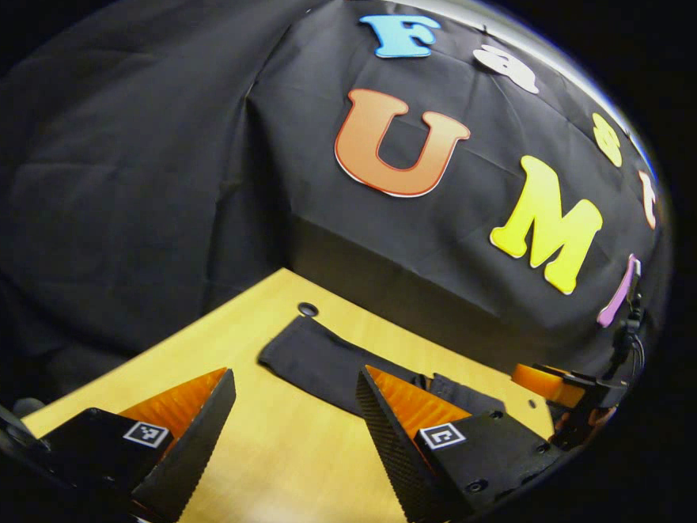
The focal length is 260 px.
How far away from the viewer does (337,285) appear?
2.273ft

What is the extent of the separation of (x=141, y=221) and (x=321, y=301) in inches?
20.00

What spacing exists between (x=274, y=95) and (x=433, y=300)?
726 mm

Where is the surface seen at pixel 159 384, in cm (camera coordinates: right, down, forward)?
(-24.3, 18.7, 22.8)

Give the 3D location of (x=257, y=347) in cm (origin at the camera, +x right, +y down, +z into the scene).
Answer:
(-15.2, 16.9, 39.0)

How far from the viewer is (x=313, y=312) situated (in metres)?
0.580

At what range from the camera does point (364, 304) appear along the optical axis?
688 mm

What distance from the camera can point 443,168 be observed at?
21.16 inches

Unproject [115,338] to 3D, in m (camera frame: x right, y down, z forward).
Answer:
(-0.661, 0.251, 0.466)

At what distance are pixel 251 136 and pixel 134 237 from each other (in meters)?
0.419

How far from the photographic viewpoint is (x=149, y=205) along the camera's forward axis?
1.429 ft

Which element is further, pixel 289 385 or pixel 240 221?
pixel 240 221

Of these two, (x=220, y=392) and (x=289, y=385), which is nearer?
(x=220, y=392)

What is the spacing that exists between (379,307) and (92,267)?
29.59 inches

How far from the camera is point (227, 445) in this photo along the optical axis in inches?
7.93

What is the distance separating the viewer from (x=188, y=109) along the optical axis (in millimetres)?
387

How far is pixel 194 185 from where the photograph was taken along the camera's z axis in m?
0.515

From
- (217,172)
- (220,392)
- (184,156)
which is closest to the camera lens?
(220,392)

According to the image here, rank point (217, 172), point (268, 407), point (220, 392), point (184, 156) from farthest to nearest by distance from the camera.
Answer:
point (217, 172) > point (184, 156) > point (268, 407) > point (220, 392)

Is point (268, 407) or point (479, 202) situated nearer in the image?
point (268, 407)

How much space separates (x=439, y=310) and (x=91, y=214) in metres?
0.869

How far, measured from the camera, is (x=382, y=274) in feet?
2.072

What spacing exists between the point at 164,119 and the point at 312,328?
0.616 meters
